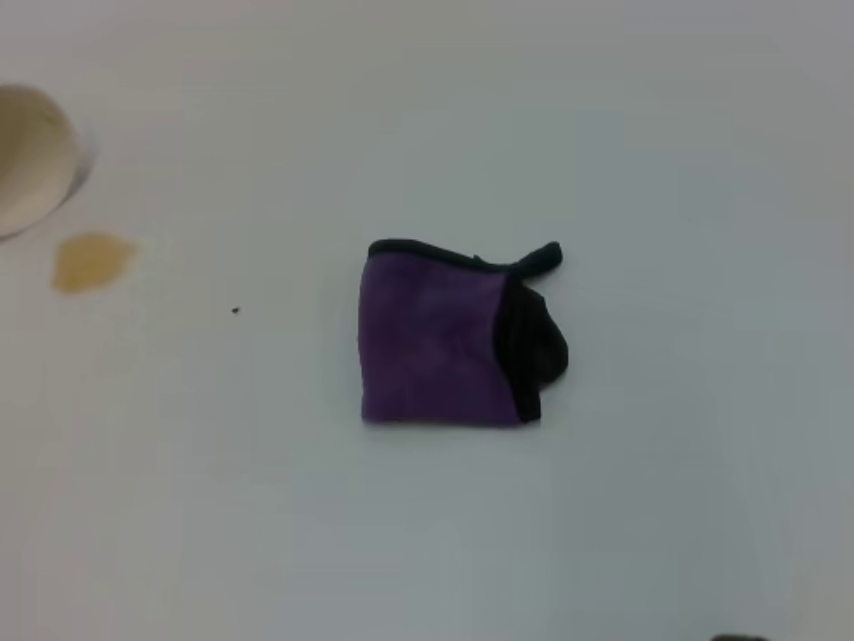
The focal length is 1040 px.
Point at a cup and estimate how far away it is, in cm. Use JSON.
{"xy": [21, 145], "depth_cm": 62.1}
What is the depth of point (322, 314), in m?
0.593
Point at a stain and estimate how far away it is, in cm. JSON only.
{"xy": [93, 259], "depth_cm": 60.7}
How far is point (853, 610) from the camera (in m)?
0.510
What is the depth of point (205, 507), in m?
0.527
